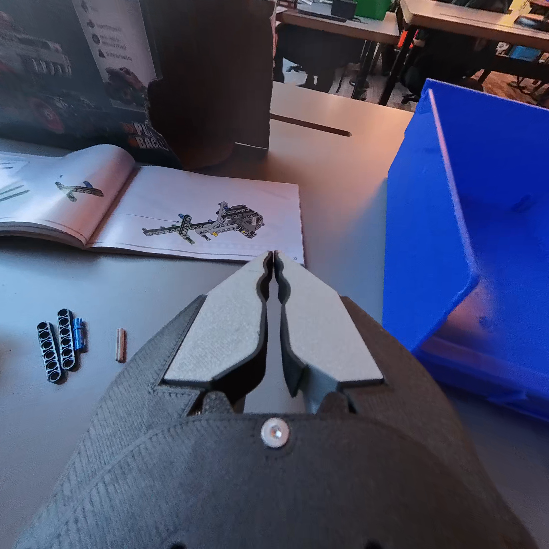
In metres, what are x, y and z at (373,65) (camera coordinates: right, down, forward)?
(1.301, -2.757, 3.032)

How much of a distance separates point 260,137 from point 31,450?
13.75 inches

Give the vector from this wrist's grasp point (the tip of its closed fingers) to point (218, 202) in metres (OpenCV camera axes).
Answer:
(-0.061, -0.066, 0.103)

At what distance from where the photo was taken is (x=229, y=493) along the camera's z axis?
0.04m

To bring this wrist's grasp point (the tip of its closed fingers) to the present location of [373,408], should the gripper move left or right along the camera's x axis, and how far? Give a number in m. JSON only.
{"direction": "right", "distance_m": 0.025}

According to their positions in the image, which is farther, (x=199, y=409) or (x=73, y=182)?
(x=73, y=182)

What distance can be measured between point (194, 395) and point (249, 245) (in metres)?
0.17

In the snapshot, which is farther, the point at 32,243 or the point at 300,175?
the point at 300,175

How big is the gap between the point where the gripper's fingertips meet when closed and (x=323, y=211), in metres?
0.14

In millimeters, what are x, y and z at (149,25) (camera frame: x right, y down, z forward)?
(-99, -197, 183)

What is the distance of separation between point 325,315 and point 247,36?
0.901 ft

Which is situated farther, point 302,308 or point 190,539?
point 302,308

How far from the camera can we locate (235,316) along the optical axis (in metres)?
0.09

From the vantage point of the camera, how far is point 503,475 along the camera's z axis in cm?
14.2

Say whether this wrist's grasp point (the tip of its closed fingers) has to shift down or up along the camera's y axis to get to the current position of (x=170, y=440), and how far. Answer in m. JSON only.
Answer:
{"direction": "down", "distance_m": 0.049}

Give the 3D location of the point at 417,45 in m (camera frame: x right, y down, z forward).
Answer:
(0.993, -1.590, 1.598)

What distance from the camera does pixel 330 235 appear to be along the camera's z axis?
24.7 centimetres

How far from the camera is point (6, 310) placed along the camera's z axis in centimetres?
16.8

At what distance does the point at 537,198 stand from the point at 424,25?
4.418ft

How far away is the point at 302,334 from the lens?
0.08 m

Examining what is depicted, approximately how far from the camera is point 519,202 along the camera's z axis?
0.30 m

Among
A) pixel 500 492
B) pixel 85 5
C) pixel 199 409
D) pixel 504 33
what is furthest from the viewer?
pixel 504 33

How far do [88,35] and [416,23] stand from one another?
1524 mm

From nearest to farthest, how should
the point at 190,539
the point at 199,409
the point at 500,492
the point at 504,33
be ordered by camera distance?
the point at 190,539 → the point at 199,409 → the point at 500,492 → the point at 504,33

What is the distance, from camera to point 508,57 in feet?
3.90

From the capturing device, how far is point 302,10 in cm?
120.4
